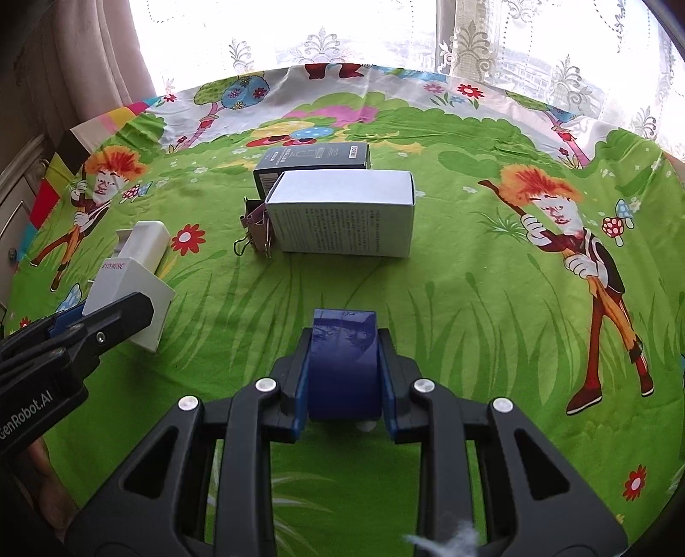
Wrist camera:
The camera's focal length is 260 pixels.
Question: From where the camera sits, does the spot at pixel column 418, row 398 lie nearer than the spot at pixel column 495, row 304?
Answer: yes

Question: From where the camera sits, does the spot at pixel column 358, row 50 lie nearer than the spot at pixel column 272, row 431?
Answer: no

Question: From where the camera sits, does the spot at pixel column 352, row 392 lie nearer than the spot at pixel column 543, row 121?
Answer: yes

Question: Find the real distance, not the image one, between the spot at pixel column 272, row 431 and the spot at pixel column 550, row 261. Reply in plain English.
Answer: The spot at pixel column 550, row 261 lies at a distance from the spot at pixel column 272, row 431 of about 20.2 cm.

Question: how far away is the spot at pixel column 550, row 261 from the camera in this shot
Reply in plain English.
Answer: The distance between the lens and the spot at pixel column 550, row 261 is 15.3 cm.

Question: how far is the spot at pixel column 418, row 398 from the spot at pixel column 352, row 392 in real life
Reply in plain English.
Answer: Going straight from the spot at pixel column 352, row 392 to the spot at pixel column 418, row 398 covers 2.9 cm.

Question: Next, the distance between the spot at pixel column 543, row 121 and the spot at pixel column 358, row 50. Reply in plain English.
Answer: The spot at pixel column 543, row 121 and the spot at pixel column 358, row 50 are 33.8 cm apart.

